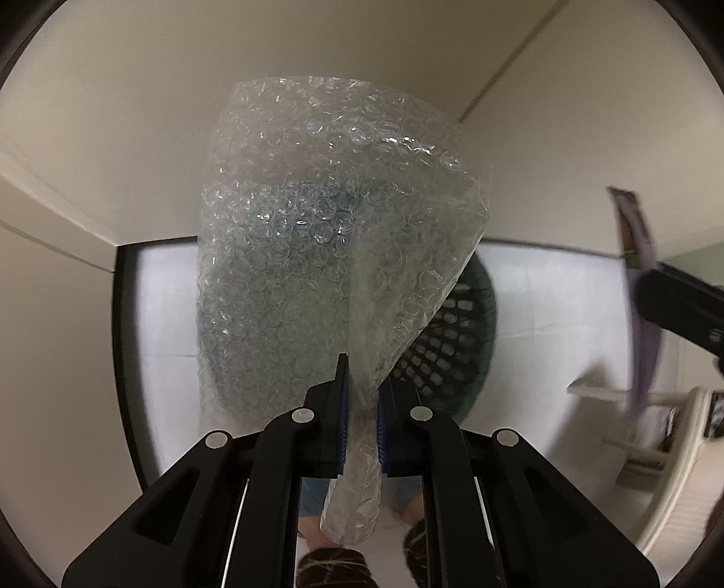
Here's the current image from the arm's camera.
distance camera the bin near (456, 353)
In metres, please. Roughly is fine.
0.30 m
Is the separation between the point at (180, 257) and the camera under 1 m? (Y/N)
Y
Q: distance between the bin near (456, 353) and the point at (481, 280), in metres? Roughly is fine.
0.09 m
Which one is more in the foreground, the point at (513, 190) or the point at (572, 330)?
The point at (513, 190)
